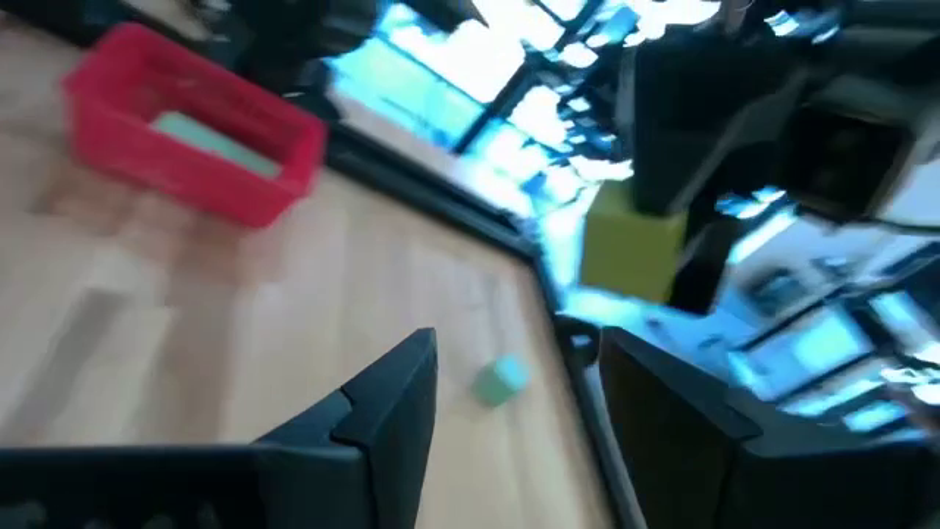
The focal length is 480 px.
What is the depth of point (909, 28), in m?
0.224
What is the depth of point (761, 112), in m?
0.179
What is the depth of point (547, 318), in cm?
56.8
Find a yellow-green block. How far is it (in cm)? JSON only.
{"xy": [632, 256], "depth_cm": 15.5}
